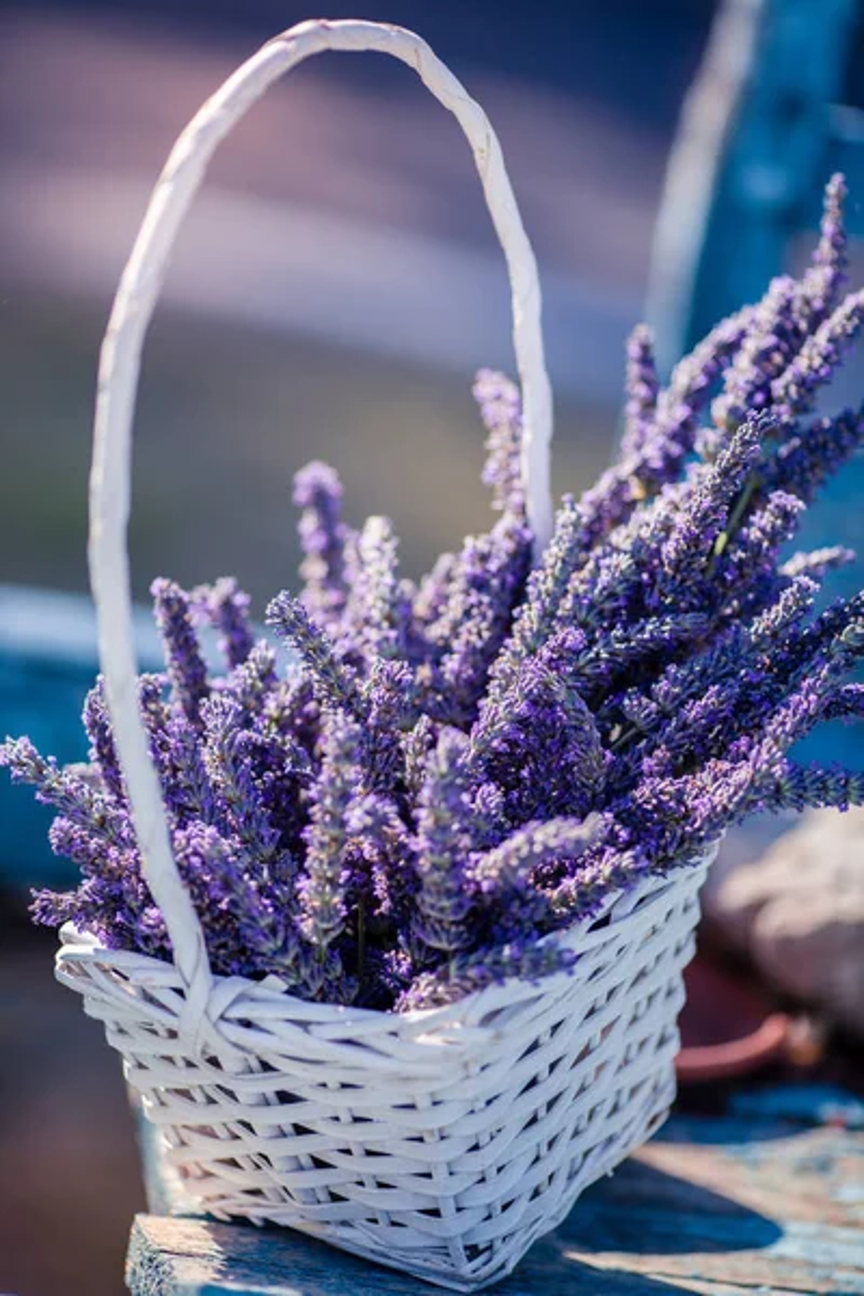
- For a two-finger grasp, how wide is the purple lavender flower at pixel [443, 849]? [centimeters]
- Approx. 1.4 centimeters
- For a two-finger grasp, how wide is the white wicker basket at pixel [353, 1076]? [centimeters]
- Approx. 17.9 centimeters
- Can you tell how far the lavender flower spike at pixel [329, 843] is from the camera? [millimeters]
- Approx. 587 millimeters
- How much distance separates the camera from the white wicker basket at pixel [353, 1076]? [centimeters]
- Approx. 59.2 centimeters
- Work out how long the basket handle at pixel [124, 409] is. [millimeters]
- Approx. 252 millimeters
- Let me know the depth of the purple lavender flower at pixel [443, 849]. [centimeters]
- Approx. 57.8 centimeters
